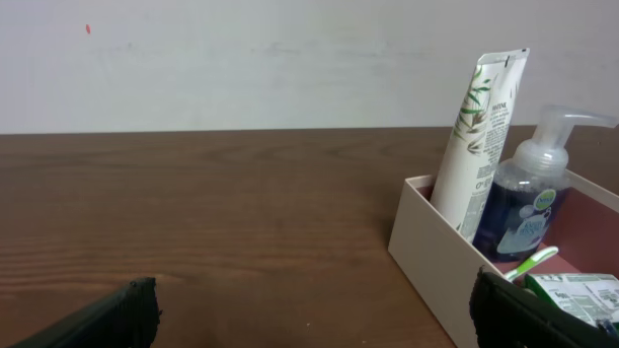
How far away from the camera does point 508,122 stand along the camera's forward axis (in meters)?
0.274

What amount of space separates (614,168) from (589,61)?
0.251m

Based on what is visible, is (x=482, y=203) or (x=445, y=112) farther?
(x=445, y=112)

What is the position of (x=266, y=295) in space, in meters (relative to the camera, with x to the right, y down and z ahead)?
(-0.039, 0.111, 0.300)

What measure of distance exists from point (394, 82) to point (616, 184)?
389 millimetres

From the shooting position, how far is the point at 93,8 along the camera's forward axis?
0.473 meters

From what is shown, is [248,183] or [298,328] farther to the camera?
[248,183]

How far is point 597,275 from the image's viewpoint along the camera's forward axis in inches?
12.03

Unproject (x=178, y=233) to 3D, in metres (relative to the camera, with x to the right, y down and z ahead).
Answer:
(-0.145, 0.066, 0.363)

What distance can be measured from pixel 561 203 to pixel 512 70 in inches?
6.24

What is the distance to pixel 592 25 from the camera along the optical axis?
62.8 cm

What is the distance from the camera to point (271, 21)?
523 millimetres

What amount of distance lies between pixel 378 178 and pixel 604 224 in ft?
0.844

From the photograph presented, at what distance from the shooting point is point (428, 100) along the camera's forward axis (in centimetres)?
64.8

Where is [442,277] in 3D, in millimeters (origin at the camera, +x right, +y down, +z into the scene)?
(110, 85, 271)

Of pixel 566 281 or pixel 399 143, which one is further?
pixel 399 143

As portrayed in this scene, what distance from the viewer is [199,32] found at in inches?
20.19

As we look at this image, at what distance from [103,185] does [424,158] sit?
0.484 m

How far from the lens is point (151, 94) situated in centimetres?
54.9

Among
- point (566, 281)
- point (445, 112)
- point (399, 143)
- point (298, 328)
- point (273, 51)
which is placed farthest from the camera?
point (445, 112)

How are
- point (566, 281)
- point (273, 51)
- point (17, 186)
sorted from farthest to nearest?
point (273, 51) → point (17, 186) → point (566, 281)

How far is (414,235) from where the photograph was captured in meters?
0.303

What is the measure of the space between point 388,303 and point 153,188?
0.326 meters
